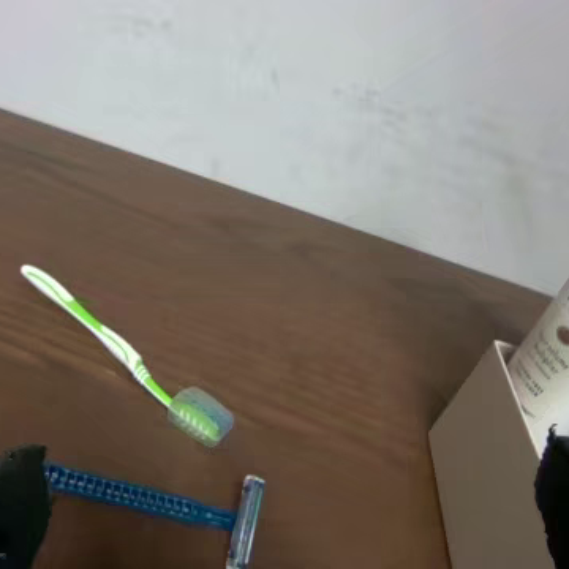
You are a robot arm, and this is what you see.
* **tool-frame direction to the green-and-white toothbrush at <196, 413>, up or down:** down
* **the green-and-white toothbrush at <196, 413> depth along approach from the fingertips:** 16 cm
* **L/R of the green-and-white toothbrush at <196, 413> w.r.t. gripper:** left
